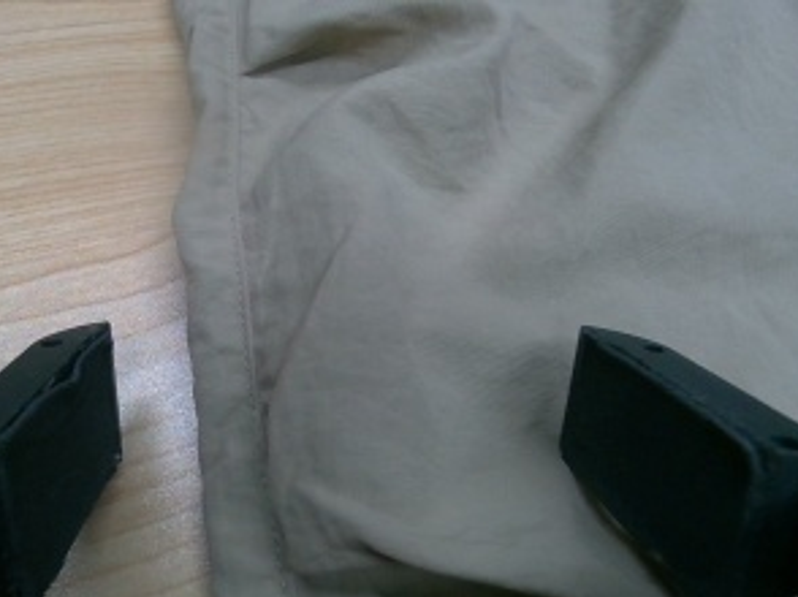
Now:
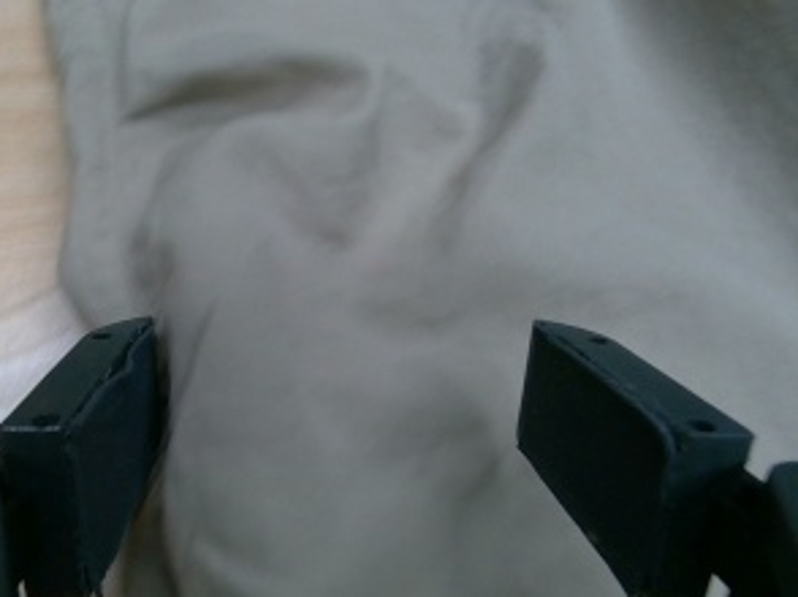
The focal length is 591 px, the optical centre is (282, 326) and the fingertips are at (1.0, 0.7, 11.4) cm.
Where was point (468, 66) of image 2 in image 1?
[600, 20]
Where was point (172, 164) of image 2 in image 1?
[291, 117]
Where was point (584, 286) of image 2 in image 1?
[735, 231]
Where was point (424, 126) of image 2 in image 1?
[552, 77]
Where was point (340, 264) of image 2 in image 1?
[458, 214]
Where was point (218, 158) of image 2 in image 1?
[337, 111]
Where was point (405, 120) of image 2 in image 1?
[532, 71]
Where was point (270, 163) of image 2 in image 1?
[390, 115]
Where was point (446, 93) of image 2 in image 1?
[576, 45]
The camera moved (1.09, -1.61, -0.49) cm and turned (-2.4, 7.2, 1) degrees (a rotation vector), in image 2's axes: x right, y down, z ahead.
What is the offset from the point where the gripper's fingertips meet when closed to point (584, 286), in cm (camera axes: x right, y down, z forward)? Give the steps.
In image 1: (735, 231)
Lens distortion: small
Without the rotation = (735, 231) rotated by (2.4, -7.2, -1) degrees = (628, 207)
Parallax in y = 207 - 286 = -79 px
Pixels from centre = 207 - 326 = -119 px
Depth = (focal length * move down - pixels from centre * move ahead) / parallax = (591 * (-1.61) - (-119) * (-0.49)) / (-79) = (-951.51 - 58.31) / (-79) = -1009.82 / (-79) = 12.8 cm
Right of the camera = (x - centre x) * depth / focal length = (584 - 282) * 12.8 / 591 = 6.5 cm
Down from the camera = (y - centre y) * depth / focal length = (286 - 326) * 12.8 / 591 = -0.9 cm
From the fingertips = (right, down, depth) - fingertips = (6.5, -0.9, 12.8) - (1.0, 0.7, 11.4) = (5.5, -1.6, 1.4) cm
If I closed now, would that point be between the fingertips? no
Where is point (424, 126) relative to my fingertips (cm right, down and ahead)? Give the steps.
In image 1: (552, 77)
Lens distortion: small
Without the rotation = (552, 77) rotated by (2.4, -7.2, -1) degrees = (466, 56)
Parallax in y = 56 - 126 = -70 px
Pixels from centre = 56 - 326 = -270 px
Depth = (focal length * move down - pixels from centre * move ahead) / parallax = (591 * (-1.61) - (-270) * (-0.49)) / (-70) = (-951.51 - 132.3) / (-70) = -1083.81 / (-70) = 15.5 cm
Right of the camera = (x - centre x) * depth / focal length = (424 - 282) * 15.5 / 591 = 3.7 cm
Down from the camera = (y - centre y) * depth / focal length = (126 - 326) * 15.5 / 591 = -5.2 cm
From the fingertips = (right, down, depth) - fingertips = (3.7, -5.2, 15.5) - (1.0, 0.7, 11.4) = (2.7, -5.9, 4.1) cm
If I closed now, would that point be between the fingertips? no
